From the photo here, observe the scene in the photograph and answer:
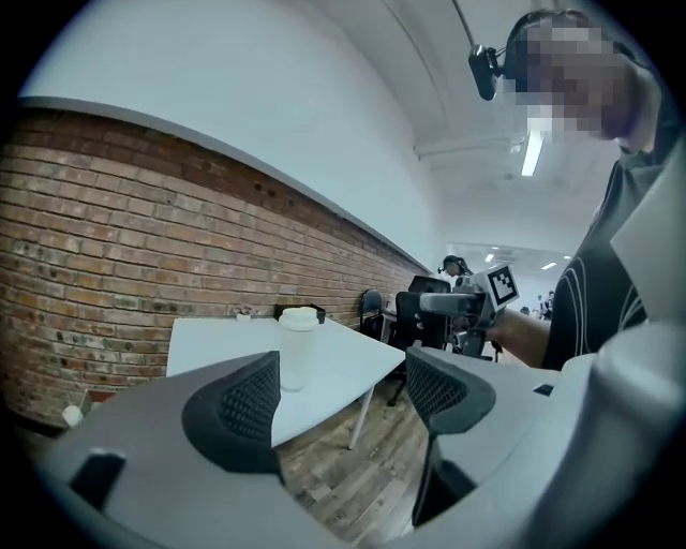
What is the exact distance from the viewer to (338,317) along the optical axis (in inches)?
45.79

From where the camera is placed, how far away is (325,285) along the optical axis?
103.5cm

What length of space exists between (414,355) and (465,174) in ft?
10.43

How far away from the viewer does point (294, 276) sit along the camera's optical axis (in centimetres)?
85.5

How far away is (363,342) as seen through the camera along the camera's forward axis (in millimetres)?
707

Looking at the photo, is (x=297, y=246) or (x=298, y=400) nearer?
(x=298, y=400)

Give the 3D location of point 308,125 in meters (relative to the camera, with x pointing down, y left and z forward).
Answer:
(-0.719, 0.169, 0.613)

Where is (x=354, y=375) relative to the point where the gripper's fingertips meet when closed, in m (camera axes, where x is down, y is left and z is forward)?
(0.254, -0.026, 0.328)

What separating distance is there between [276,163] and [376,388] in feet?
5.95

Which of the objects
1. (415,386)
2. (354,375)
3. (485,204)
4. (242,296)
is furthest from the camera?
(485,204)

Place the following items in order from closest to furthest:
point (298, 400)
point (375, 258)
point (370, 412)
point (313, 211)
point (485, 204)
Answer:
point (298, 400)
point (313, 211)
point (370, 412)
point (375, 258)
point (485, 204)

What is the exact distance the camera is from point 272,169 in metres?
0.57

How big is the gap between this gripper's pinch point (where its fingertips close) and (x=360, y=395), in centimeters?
36.6

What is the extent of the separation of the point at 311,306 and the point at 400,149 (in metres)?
1.67

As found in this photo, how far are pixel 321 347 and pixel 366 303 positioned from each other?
0.76 metres

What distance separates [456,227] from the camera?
2.69 meters

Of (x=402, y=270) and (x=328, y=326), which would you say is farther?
(x=402, y=270)

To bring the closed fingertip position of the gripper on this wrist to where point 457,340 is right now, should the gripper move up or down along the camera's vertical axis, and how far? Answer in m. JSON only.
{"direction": "down", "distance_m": 0.056}

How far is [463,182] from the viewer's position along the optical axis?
7.236 feet

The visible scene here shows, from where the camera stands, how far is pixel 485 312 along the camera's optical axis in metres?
0.18

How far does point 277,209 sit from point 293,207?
93mm

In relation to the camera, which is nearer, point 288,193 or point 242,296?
point 242,296

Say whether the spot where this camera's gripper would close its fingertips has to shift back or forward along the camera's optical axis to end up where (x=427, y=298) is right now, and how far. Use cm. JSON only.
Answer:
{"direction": "forward", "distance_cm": 9.4}

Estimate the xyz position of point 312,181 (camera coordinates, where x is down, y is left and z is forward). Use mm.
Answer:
(-437, 145, 699)

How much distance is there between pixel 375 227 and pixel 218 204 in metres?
0.96

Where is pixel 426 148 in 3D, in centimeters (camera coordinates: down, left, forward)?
(-150.7, -99.6, 152.6)

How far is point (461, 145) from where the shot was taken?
127.2 centimetres
